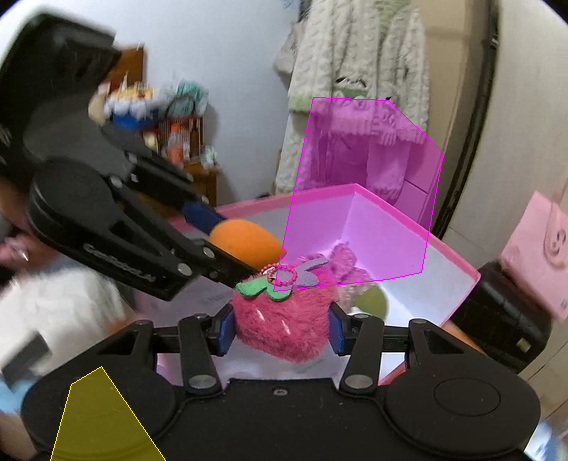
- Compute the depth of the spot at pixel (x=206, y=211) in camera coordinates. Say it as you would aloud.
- eighteen centimetres
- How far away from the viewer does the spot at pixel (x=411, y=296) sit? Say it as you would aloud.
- thirty centimetres
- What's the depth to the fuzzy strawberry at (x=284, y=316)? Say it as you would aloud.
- twelve centimetres
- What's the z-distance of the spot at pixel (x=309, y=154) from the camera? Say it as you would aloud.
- eighty-nine centimetres
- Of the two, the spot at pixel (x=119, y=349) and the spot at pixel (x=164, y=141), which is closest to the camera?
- the spot at pixel (x=119, y=349)
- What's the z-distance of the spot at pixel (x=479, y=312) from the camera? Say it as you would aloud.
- sixty-one centimetres
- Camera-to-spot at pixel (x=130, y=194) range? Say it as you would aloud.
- twelve centimetres
